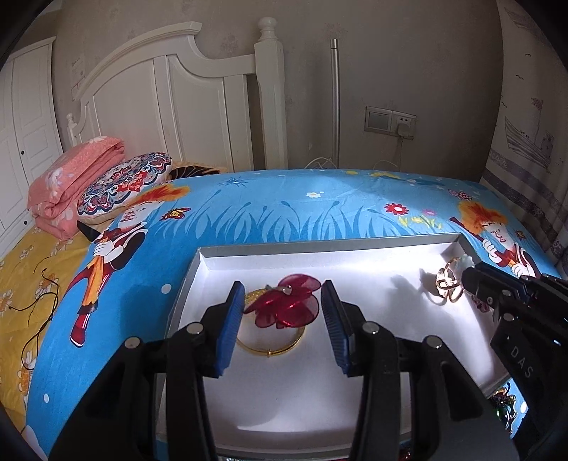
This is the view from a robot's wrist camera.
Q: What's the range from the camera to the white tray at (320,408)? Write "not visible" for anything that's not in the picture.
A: I'd estimate 114 millimetres.
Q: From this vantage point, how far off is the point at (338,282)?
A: 194 millimetres, roughly.
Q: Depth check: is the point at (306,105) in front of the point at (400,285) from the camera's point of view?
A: Nope
